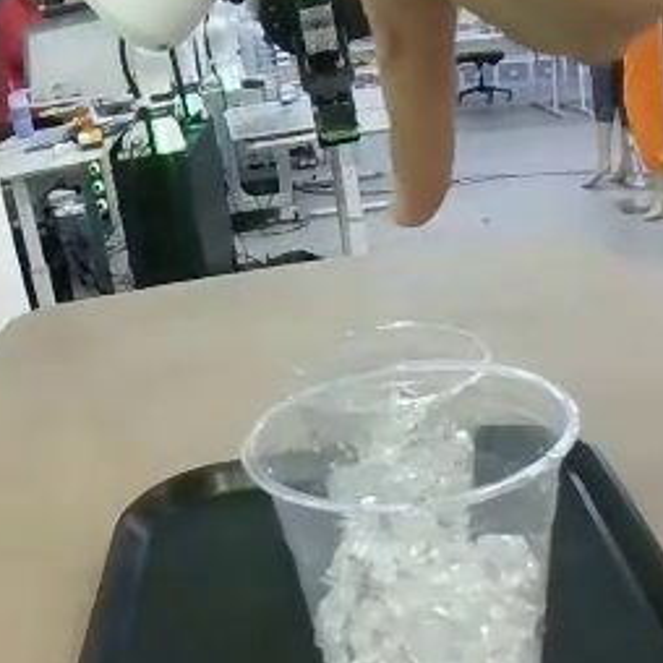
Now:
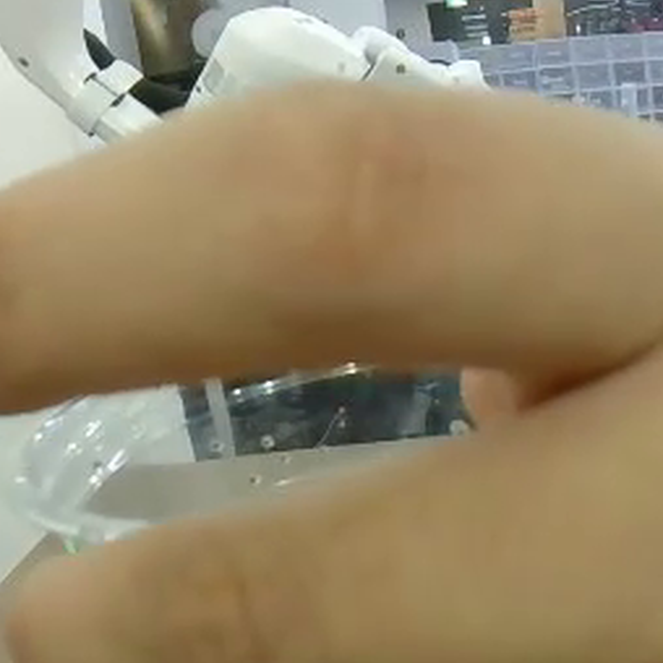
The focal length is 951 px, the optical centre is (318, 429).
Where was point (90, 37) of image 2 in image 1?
out of view
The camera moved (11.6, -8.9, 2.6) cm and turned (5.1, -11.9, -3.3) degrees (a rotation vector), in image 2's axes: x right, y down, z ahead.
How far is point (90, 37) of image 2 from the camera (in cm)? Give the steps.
In image 1: out of view, so can't triangulate
Depth ≈ 70.7 cm
